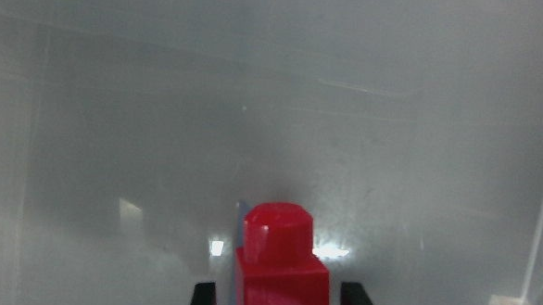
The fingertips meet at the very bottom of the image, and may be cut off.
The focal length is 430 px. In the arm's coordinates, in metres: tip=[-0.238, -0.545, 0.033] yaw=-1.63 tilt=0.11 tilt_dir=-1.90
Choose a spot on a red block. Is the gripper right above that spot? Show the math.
Red block: pixel (282, 282)
Spot straight below the gripper: (281, 303)
Offset right in the image ≈ -0.001 m
Offset up in the image ≈ 0.011 m
Image right, in the arm's axes = (cos(yaw), sin(yaw)) = (cos(-1.63), sin(-1.63)) = (-0.059, -0.998)
Image up, in the arm's axes = (-sin(yaw), cos(yaw)) = (0.998, -0.059)
Move = offset right · image right + offset up · image up = -0.001 · (-0.059, -0.998) + 0.011 · (0.998, -0.059) = (0.011, 0.000) m
New position = tip + move = (-0.238, -0.545) + (0.011, 0.000) = (-0.227, -0.545) m
Distance to move = √(0.011² + 0.000²) = 0.011 m
Lined up (within 0.02 m)? 0.011 < 0.02, so yes
